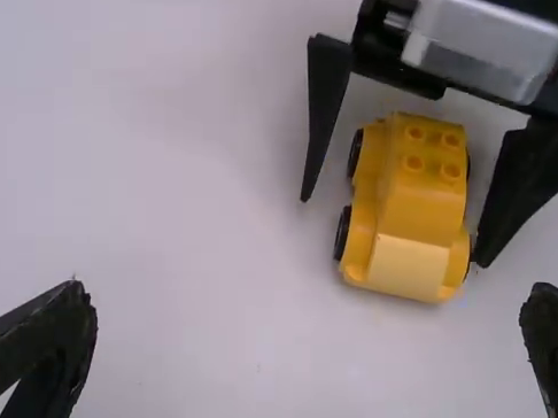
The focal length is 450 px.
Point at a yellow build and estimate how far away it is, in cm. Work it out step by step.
Location: (401, 237)
Edges: (395, 294), (425, 117)
Size in pixels = √((425 - 395)² + (294 - 117)²) = 180 px
Real size ≈ 8.4 cm
Depth = focal length · real size / size in pixels = 450 · 8.4 / 180 = 21.0 cm
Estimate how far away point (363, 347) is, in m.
0.20
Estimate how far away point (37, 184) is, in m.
0.23
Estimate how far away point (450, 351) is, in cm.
20.6
